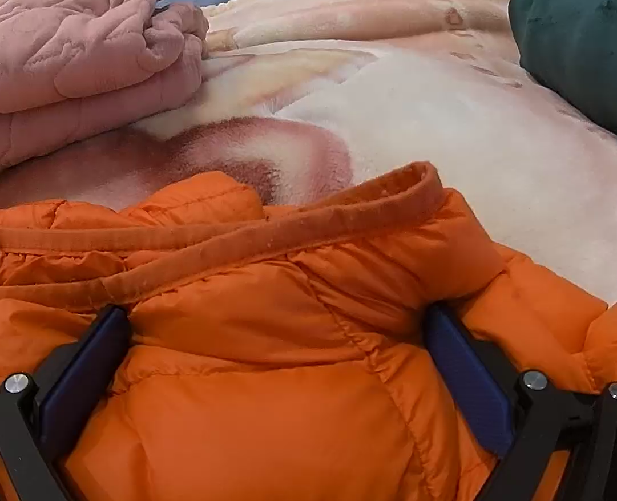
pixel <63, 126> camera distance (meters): 0.161
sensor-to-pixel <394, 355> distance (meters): 0.097
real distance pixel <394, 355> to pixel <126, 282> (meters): 0.081
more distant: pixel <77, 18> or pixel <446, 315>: pixel <77, 18>
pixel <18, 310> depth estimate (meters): 0.082
